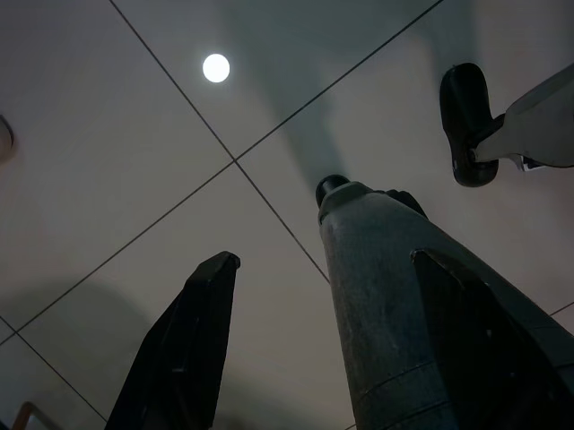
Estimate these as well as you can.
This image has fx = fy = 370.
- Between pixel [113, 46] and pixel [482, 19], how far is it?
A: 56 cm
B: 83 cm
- A
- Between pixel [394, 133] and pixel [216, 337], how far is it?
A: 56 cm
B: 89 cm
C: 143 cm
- A
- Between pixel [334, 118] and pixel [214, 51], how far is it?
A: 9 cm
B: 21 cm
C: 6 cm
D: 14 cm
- B
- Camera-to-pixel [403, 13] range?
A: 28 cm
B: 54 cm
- B
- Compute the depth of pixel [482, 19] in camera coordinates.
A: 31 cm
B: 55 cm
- B
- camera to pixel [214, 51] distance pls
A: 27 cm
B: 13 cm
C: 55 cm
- C
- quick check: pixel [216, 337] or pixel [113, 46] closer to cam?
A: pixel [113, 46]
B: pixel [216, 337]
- B
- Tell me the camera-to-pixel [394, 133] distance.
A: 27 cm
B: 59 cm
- B
